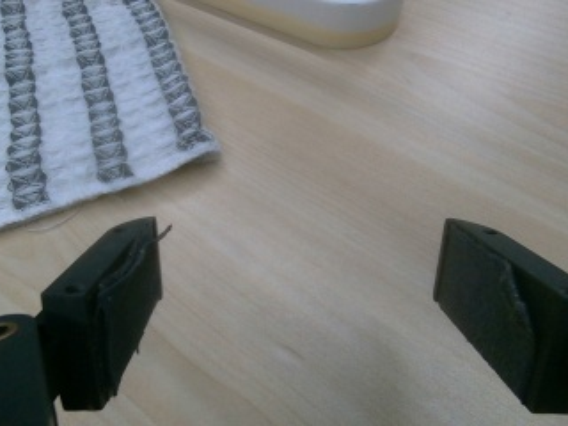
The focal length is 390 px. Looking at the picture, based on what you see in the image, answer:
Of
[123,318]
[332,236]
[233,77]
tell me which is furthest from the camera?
[233,77]

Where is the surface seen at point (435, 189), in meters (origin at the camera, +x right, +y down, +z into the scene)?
(0.061, -0.010, 0.159)

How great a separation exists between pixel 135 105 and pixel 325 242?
0.11 metres

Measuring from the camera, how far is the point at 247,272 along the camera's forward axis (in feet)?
0.46

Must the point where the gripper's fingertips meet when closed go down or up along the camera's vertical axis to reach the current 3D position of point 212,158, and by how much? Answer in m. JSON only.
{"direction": "up", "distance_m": 0.030}

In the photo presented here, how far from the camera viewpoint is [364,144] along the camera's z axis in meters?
0.17

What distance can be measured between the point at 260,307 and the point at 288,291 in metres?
0.01

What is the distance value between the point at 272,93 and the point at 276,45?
3.8cm

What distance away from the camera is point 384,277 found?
13.9 cm

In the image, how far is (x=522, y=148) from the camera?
6.71 inches

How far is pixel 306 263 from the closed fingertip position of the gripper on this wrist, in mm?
32

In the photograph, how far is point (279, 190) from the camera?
159mm

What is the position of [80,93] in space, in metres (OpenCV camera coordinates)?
(-0.100, -0.059, 0.183)

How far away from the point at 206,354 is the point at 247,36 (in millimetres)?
170

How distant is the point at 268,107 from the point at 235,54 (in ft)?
0.15

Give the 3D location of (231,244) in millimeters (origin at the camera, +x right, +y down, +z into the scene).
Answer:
(-20, 12, 146)

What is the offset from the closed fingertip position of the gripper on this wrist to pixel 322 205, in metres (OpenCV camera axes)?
(0.013, -0.010, 0.042)

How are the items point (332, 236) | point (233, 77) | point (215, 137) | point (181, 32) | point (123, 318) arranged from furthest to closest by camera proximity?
point (181, 32) > point (233, 77) > point (215, 137) > point (332, 236) > point (123, 318)

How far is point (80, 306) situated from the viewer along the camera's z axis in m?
0.06

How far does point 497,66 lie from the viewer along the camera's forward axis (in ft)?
0.65

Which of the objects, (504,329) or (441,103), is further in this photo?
(441,103)

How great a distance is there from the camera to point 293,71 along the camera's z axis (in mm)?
198

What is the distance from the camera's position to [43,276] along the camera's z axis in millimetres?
138

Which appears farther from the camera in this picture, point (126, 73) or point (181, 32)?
point (181, 32)

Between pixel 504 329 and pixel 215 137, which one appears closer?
pixel 504 329

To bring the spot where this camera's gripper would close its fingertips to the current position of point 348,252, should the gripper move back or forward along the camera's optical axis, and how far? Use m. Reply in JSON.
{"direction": "forward", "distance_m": 0.031}

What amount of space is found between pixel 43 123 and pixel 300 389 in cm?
16.1
